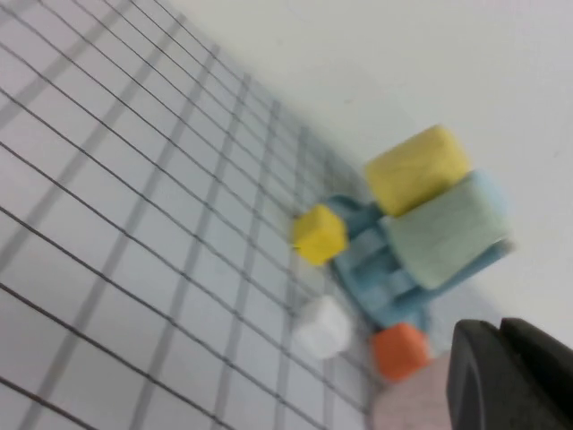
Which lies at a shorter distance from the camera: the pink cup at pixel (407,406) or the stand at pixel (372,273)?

the pink cup

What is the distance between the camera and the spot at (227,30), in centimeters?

60.3 cm

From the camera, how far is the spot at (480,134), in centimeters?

67.8 cm

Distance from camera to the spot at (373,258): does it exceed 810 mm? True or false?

false

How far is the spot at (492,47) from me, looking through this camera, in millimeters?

622 mm

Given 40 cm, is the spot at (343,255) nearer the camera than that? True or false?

false

